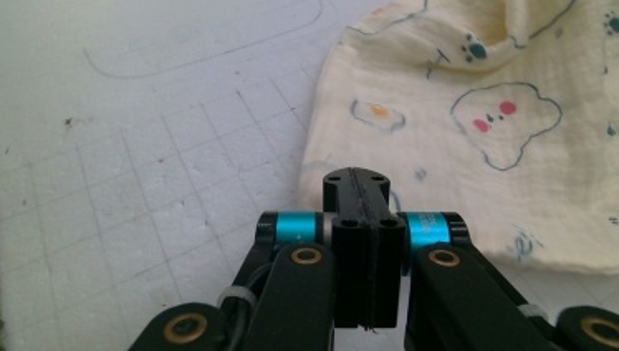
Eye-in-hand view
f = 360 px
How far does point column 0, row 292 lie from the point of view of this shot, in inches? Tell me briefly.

It's 5.1 inches away.

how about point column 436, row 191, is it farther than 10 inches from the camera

no

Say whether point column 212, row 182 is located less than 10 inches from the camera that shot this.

yes

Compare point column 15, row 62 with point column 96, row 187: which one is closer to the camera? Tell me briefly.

Going with point column 96, row 187.

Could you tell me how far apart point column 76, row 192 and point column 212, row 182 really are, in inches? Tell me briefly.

I'd say 2.2 inches.

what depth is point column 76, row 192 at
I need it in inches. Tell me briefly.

Its depth is about 6.0 inches.

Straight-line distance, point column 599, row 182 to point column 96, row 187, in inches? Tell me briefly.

Approximately 8.8 inches.

